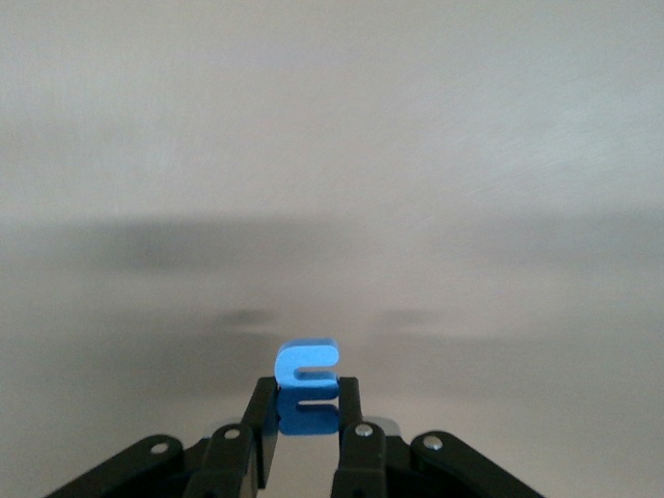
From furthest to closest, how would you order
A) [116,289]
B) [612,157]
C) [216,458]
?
[116,289] → [612,157] → [216,458]

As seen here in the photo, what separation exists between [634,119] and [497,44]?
0.082 meters

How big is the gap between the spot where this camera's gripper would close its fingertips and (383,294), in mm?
86

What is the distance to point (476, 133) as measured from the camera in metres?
0.215

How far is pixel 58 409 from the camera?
25.9 cm

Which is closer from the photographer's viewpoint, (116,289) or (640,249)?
(640,249)

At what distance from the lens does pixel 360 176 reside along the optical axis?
0.732 feet

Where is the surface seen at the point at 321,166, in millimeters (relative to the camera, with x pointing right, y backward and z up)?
(-7, -224, 47)

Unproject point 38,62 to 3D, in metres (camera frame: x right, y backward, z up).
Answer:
(-0.167, -0.225, 0.106)

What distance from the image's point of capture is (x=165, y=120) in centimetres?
22.6

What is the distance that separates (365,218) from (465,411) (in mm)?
131

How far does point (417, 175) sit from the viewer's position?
221mm

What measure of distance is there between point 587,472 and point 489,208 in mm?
173

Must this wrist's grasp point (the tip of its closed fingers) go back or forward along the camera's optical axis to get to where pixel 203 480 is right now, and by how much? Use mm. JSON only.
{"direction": "back", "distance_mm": 75}

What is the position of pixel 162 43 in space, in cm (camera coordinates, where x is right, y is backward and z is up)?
(-9.5, -21.9, 11.5)

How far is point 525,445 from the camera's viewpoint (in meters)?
0.241

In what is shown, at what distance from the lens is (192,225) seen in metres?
0.234

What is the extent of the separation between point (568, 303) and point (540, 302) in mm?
16

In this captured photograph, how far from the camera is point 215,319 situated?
9.52 inches

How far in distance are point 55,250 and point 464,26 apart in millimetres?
267

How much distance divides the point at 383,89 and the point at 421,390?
17.4cm

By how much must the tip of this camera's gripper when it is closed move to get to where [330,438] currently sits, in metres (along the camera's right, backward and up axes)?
(0.008, -0.085, -0.057)

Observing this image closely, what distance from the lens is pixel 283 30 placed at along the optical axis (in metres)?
0.214

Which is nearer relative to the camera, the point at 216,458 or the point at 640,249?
the point at 216,458

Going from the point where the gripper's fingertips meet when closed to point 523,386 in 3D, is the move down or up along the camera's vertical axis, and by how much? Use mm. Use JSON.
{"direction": "down", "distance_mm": 20}

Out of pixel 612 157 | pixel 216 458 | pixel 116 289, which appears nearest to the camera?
pixel 216 458

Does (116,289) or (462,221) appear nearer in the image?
(462,221)
